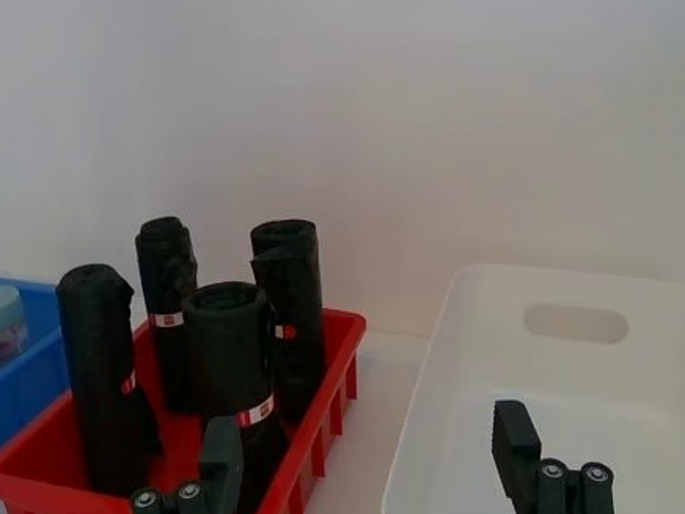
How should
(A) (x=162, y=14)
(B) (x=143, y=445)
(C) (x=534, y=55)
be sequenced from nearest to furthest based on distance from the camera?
(B) (x=143, y=445) → (C) (x=534, y=55) → (A) (x=162, y=14)

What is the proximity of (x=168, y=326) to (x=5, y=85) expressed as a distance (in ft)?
1.17

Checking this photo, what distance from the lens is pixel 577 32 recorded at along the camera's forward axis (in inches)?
18.07

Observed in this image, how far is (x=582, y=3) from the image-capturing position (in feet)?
1.47

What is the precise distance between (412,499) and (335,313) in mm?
196

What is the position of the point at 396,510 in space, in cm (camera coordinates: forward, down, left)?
(31.0, 12.6, -2.7)

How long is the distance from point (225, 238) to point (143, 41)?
20.5 cm

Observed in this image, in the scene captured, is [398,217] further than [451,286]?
Yes

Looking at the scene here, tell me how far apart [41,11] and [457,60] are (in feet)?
1.33

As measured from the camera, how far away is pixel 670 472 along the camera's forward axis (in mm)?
421

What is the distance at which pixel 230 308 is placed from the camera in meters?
0.35

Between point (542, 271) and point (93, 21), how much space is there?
46.7 centimetres

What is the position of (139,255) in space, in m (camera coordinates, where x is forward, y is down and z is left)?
(0.458, -0.001, 0.150)

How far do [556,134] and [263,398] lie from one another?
0.32m

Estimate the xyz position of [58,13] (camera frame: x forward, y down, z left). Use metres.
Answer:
(0.586, -0.234, 0.272)

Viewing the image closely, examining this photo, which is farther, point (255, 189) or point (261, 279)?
point (255, 189)

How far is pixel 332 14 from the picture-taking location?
0.51m

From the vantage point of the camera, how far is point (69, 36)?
59.4 centimetres

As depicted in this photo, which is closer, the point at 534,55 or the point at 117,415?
the point at 117,415

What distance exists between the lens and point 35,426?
0.39 m

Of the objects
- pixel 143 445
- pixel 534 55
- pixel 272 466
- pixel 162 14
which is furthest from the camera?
pixel 162 14

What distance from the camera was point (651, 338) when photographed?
0.47 m

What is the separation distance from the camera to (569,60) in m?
0.47
